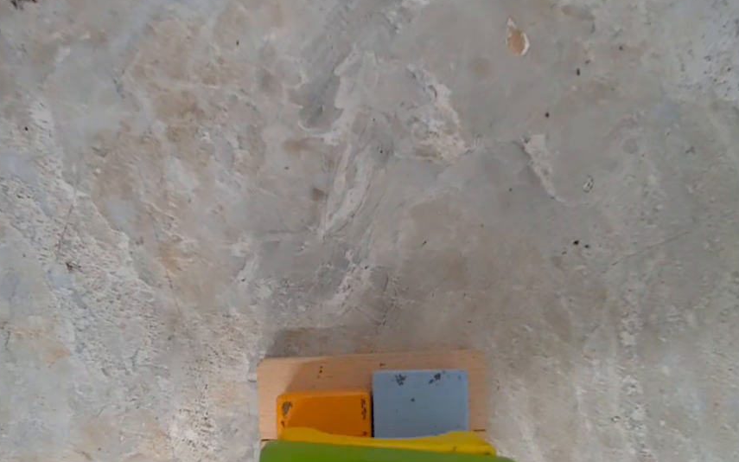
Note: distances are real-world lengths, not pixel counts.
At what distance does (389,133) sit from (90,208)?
0.354ft

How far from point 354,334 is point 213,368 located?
0.05m

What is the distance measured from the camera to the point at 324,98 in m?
0.22

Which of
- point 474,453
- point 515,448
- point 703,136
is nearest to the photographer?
point 474,453

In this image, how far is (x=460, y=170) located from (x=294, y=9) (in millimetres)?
80

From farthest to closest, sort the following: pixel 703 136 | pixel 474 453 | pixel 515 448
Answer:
1. pixel 703 136
2. pixel 515 448
3. pixel 474 453

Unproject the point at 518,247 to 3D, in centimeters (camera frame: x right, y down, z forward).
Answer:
(5.3, 0.7, 20.9)

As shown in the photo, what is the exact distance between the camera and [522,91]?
0.718 feet

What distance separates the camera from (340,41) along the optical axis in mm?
221

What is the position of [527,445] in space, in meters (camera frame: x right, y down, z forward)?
(0.056, 0.071, 0.196)

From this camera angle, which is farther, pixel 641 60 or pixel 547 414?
pixel 641 60

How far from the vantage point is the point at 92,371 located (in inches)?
7.85

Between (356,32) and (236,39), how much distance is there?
43 millimetres

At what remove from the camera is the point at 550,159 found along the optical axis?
0.704ft

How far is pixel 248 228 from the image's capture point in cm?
20.9

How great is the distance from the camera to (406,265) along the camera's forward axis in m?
0.21

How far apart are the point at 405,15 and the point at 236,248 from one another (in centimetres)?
9.8

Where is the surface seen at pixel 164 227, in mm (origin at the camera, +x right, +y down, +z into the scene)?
(-72, 0, 209)

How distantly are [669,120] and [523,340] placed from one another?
0.09 meters

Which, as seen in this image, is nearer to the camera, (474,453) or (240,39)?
(474,453)

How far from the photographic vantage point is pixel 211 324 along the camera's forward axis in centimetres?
20.3

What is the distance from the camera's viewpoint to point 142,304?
0.20m
